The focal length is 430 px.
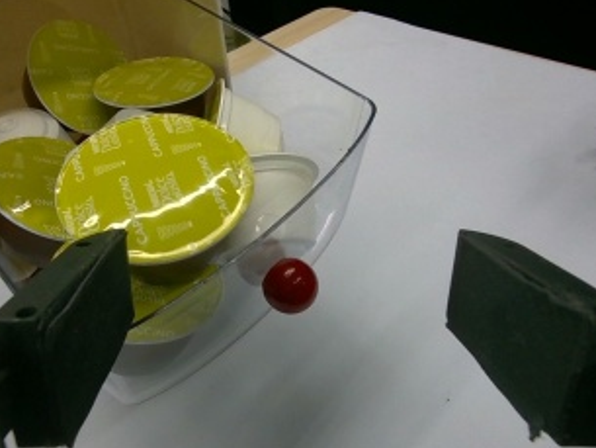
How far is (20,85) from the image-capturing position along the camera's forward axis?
7.18 inches

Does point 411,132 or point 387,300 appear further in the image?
point 411,132

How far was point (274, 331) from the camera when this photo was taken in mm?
255

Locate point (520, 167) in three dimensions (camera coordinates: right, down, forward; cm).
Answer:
(17.1, -4.4, 34.5)

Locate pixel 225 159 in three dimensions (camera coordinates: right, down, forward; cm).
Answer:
(-2.4, -2.2, 14.0)

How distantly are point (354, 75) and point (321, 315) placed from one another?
29.7 cm

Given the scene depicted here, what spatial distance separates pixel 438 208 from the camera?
31.8 cm

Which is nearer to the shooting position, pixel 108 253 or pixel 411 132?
pixel 108 253

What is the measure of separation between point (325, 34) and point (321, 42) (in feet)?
0.071

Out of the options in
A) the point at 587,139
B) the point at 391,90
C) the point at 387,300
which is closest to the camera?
the point at 387,300

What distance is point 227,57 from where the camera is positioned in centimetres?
18.5

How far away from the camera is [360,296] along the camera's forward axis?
270 millimetres

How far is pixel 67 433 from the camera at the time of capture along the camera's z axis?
0.065 m

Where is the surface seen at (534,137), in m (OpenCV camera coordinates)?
(0.194, -0.071, 0.367)

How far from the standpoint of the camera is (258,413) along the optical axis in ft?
0.728

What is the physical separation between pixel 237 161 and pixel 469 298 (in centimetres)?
8.4

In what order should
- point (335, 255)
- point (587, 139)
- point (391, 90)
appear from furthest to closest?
point (391, 90) → point (587, 139) → point (335, 255)

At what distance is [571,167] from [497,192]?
0.067 meters

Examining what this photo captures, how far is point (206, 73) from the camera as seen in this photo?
179 millimetres

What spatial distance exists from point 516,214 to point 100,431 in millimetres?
298

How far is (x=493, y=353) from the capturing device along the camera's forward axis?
8.7 centimetres

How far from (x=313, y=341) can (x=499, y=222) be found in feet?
0.516
